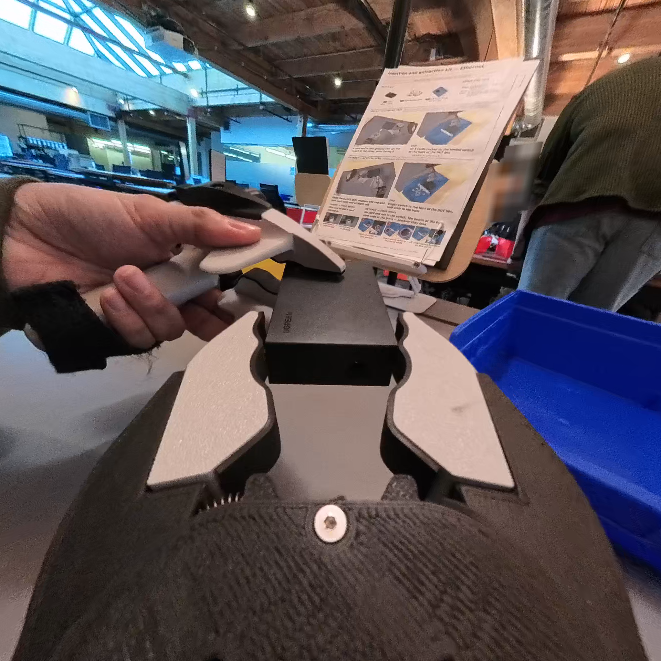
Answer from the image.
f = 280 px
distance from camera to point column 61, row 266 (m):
0.147
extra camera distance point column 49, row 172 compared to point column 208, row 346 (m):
4.134
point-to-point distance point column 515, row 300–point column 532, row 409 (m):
0.174
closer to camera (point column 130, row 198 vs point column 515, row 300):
point column 130, row 198
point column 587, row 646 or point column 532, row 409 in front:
point column 587, row 646
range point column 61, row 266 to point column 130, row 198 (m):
0.052
